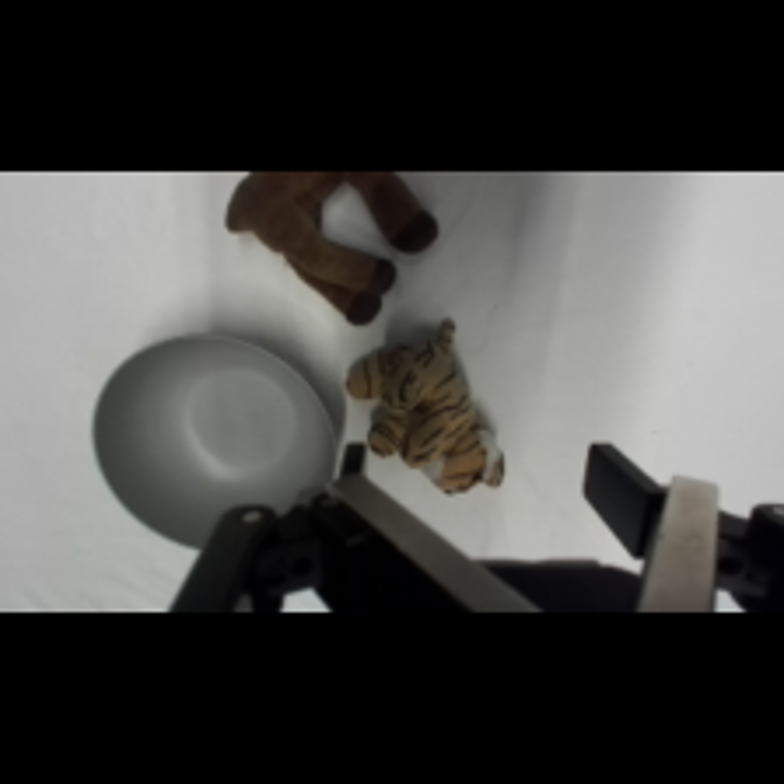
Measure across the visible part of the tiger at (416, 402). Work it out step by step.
Real size ≈ 12.5 cm
Edges: (394, 343), (450, 490)
Apparent size = sqrt((450 - 394)^2 + (490 - 343)^2) = 157 px
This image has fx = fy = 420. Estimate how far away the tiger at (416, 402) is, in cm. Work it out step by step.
Depth = focal length * real size / apparent size = 420 * 12.5 / 157 = 33.4 cm
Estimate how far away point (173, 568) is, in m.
0.42
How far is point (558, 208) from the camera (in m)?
0.32
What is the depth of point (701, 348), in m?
0.35
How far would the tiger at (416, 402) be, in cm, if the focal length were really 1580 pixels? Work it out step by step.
Depth = focal length * real size / apparent size = 1580 * 12.5 / 157 = 125.8 cm
